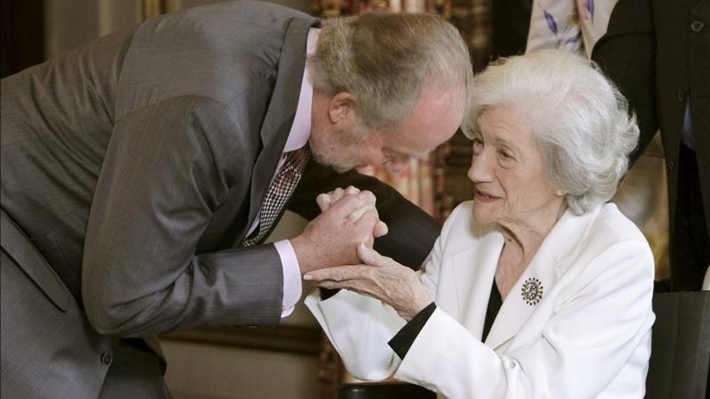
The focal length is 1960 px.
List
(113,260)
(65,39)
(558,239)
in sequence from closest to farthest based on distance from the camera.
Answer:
1. (113,260)
2. (558,239)
3. (65,39)

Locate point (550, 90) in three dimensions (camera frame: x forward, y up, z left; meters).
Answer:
(4.15, 0.23, -0.41)

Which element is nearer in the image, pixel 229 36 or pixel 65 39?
pixel 229 36

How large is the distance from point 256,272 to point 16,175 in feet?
1.60

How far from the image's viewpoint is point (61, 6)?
30.1 ft

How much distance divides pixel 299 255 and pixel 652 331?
82 centimetres

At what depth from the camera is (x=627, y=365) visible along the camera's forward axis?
398 centimetres

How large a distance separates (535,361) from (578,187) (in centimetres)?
48

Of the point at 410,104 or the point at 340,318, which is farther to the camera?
the point at 340,318

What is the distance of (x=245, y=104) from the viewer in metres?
3.49

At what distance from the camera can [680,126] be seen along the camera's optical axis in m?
4.91

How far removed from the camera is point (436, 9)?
22.1ft

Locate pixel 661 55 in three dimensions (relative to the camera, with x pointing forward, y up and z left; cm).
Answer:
(500, 37, -78)

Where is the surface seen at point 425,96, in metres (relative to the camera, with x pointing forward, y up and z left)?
(3.58, 0.19, -0.13)

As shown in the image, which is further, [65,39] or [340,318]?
[65,39]

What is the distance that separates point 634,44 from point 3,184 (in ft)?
6.75

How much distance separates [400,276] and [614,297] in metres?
0.42

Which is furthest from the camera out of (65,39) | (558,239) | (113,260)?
(65,39)

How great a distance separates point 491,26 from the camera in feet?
22.1

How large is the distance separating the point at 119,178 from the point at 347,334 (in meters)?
1.10

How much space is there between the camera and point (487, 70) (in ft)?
14.0

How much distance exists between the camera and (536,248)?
431 cm

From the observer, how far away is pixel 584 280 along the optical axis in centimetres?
394
